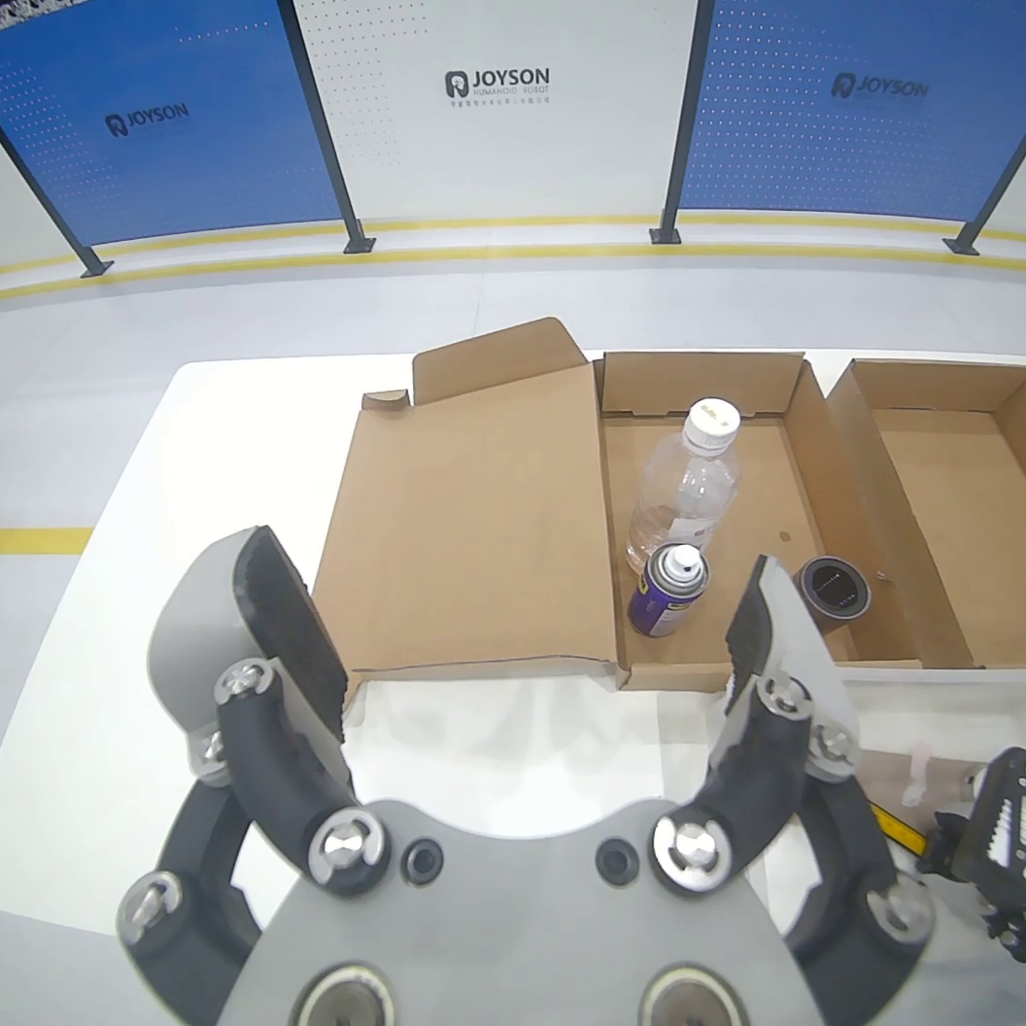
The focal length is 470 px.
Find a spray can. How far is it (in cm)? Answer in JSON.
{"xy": [672, 582], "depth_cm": 31.4}
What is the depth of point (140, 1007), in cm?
78.7
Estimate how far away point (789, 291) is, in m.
1.930
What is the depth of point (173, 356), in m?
1.874
